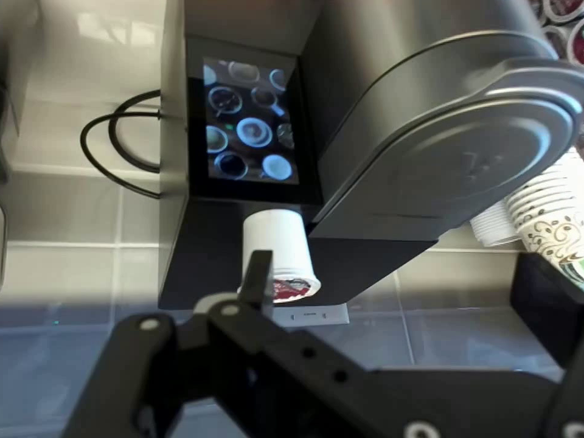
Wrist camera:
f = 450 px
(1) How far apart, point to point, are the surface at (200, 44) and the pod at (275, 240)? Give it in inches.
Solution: 5.7 in.
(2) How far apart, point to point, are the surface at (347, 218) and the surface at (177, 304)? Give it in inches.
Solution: 8.3 in.
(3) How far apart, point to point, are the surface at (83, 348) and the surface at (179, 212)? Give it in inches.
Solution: 13.1 in.
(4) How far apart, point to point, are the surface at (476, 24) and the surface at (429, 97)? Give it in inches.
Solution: 1.7 in.
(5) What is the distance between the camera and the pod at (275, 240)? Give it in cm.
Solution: 25.7 cm.
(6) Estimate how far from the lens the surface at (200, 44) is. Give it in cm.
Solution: 29.7 cm.
